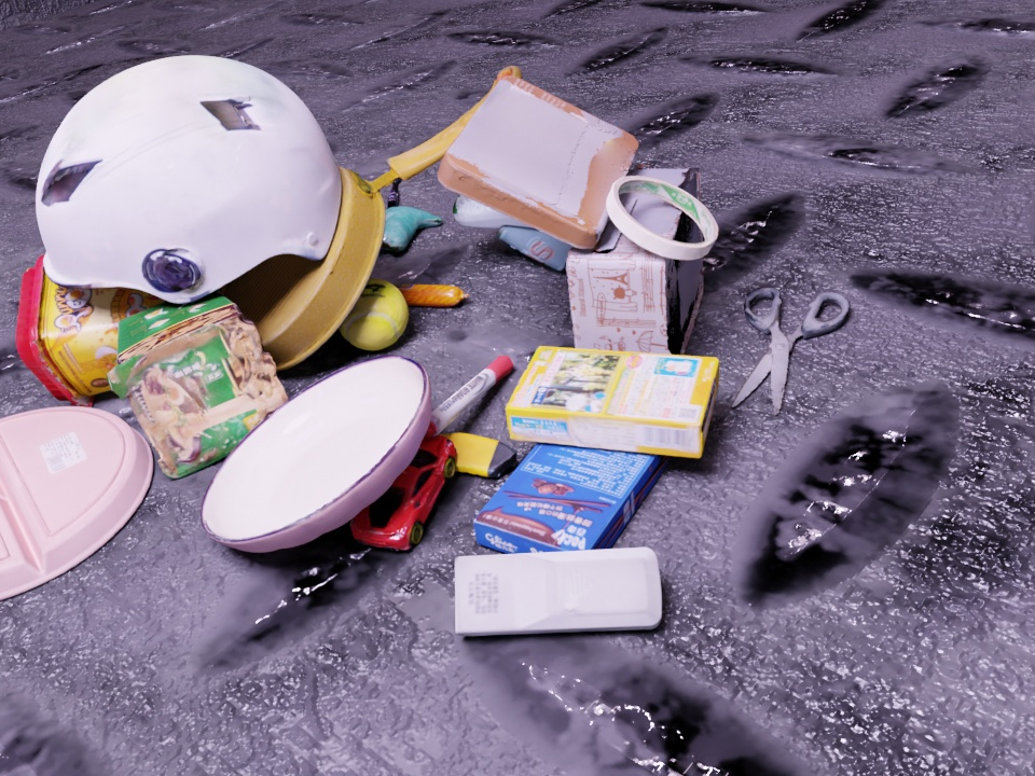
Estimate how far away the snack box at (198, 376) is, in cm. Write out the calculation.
Edge pixels: (136, 313), (226, 456)
True size ≈ 13.7 cm
Size in the image = √((226 - 136)² + (456 - 313)²) = 169 px
Focal length ≈ 990 px
Distance = focal length × true size / size in the image = 990 × 13.7 / 169 = 80.3 cm
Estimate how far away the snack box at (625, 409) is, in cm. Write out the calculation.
Edge pixels: (513, 390), (713, 408)
True size ≈ 14.6 cm
Size in the image = √((713 - 513)² + (408 - 390)²) = 201 px
Distance = focal length × true size / size in the image = 990 × 14.6 / 201 = 71.9 cm
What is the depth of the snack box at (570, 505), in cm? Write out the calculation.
Edge pixels: (476, 538), (664, 462)
True size ≈ 14.3 cm
Size in the image = √((664 - 476)² + (538 - 462)²) = 203 px
Distance = focal length × true size / size in the image = 990 × 14.3 / 203 = 69.7 cm
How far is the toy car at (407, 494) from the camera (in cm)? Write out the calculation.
Edge pixels: (451, 440), (360, 543)
True size ≈ 9.8 cm
Size in the image = √((451 - 360)² + (543 - 440)²) = 137 px
Distance = focal length × true size / size in the image = 990 × 9.8 / 137 = 70.8 cm
